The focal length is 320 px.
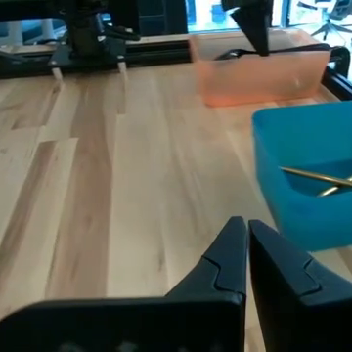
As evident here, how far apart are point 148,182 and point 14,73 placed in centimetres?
38.3

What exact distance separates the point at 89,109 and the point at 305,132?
29.9 cm

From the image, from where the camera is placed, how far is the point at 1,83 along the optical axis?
0.56m

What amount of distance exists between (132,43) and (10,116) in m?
0.28

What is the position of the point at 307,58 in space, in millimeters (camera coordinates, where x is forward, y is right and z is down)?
(404, 177, -158)

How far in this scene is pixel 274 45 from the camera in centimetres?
50.2

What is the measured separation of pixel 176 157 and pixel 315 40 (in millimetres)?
286

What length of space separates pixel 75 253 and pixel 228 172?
0.526 feet

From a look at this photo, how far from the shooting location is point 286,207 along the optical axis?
22.1 centimetres

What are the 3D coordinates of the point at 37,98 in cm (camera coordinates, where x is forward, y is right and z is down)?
(50.3, -20.1, -11.5)

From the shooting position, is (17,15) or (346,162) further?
(17,15)

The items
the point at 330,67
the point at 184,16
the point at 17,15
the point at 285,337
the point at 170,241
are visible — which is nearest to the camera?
the point at 285,337

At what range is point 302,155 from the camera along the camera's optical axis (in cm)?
30.9

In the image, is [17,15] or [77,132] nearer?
[77,132]

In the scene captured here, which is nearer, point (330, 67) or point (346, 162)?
point (346, 162)

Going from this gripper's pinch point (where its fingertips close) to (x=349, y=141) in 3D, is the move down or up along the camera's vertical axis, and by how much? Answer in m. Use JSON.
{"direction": "up", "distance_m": 0.055}

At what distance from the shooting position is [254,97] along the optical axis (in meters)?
0.43

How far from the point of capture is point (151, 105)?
45.8cm

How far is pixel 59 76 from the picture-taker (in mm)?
553

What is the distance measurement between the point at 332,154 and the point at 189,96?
0.24 metres

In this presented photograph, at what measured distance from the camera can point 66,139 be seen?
0.41 metres

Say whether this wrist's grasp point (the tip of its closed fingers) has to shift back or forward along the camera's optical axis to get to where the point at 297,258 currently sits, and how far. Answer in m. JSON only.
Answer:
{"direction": "back", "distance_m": 0.035}

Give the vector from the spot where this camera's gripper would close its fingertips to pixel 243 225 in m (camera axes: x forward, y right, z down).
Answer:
(-0.012, -0.006, -0.004)

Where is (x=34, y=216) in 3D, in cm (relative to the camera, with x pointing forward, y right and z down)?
(30.5, -12.5, 3.7)

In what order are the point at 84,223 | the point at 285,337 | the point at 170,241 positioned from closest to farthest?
the point at 285,337 < the point at 170,241 < the point at 84,223

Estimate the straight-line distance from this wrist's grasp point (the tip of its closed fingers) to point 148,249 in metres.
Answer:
0.17

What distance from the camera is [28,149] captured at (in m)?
0.40
